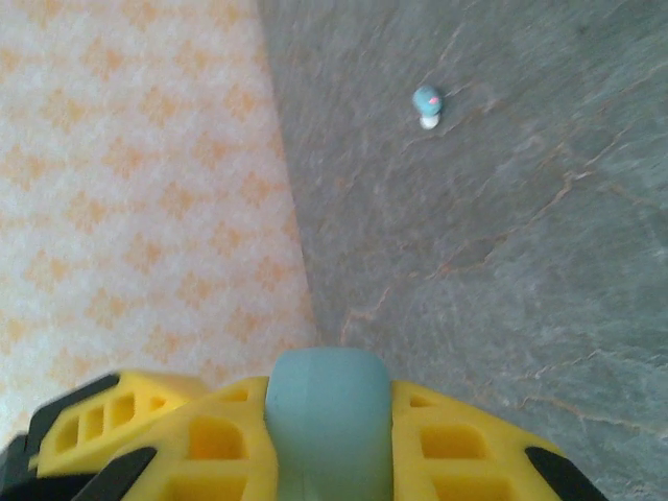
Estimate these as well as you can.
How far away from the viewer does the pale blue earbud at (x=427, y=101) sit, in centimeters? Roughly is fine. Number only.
27

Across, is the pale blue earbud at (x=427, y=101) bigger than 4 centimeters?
No.

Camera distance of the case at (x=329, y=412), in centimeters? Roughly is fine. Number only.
7

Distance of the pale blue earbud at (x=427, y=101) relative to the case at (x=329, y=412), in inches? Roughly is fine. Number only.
10

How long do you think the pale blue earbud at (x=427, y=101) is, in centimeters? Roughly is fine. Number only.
3

